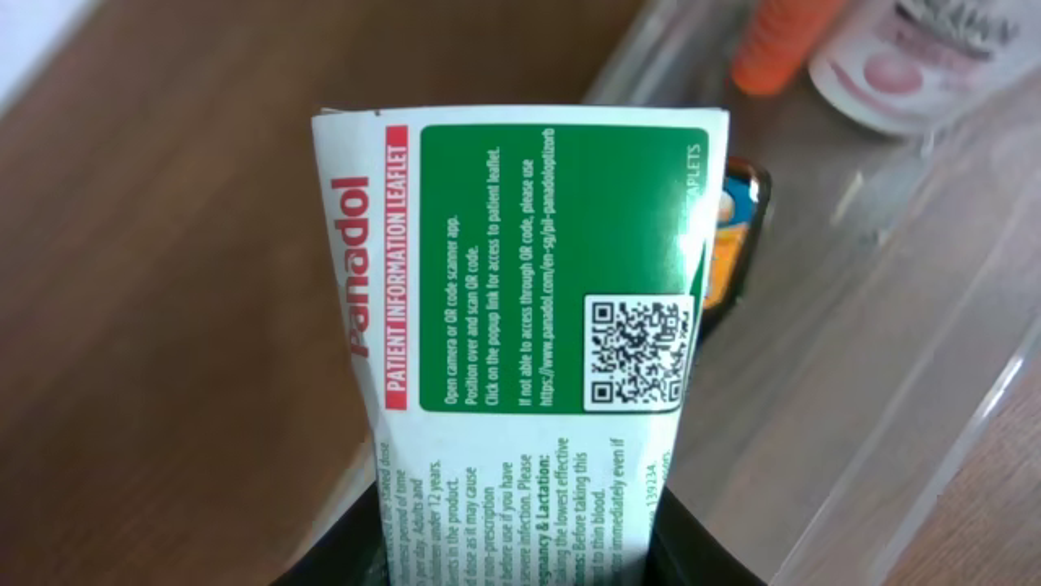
I'm wondering whether the green label is less wide than 5 centimetres. Return a boolean.
true
What distance separates the green label at (558,202) from the orange tube at (778,57), in centimeters?
21.1 centimetres
